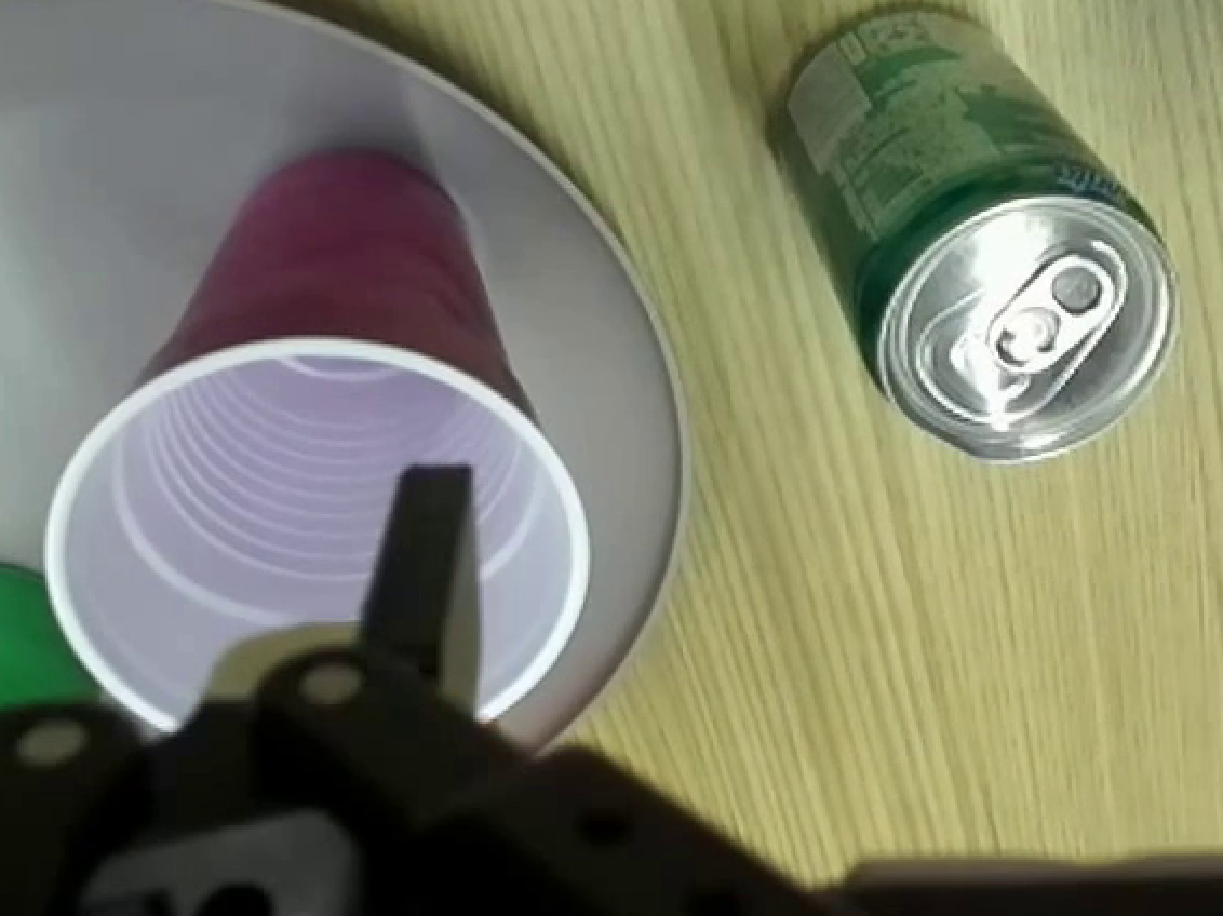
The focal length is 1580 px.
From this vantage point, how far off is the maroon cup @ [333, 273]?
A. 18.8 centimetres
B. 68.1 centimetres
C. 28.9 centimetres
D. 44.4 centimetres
C
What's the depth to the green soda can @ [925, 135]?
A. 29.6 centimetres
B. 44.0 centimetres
A
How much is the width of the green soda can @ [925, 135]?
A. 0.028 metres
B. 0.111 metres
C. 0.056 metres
C
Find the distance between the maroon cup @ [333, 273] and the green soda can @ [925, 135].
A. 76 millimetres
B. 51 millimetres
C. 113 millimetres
C
